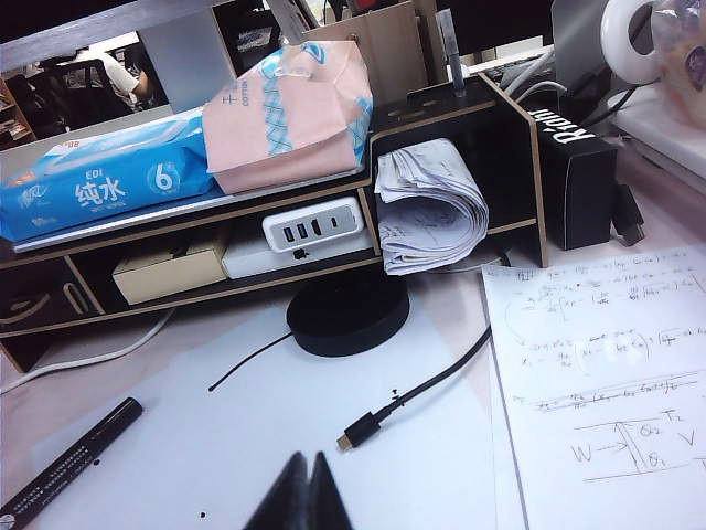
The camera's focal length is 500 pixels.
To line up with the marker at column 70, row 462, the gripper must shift left.
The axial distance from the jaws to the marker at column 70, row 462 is 5.8 in.
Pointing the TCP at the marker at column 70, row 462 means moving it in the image down.
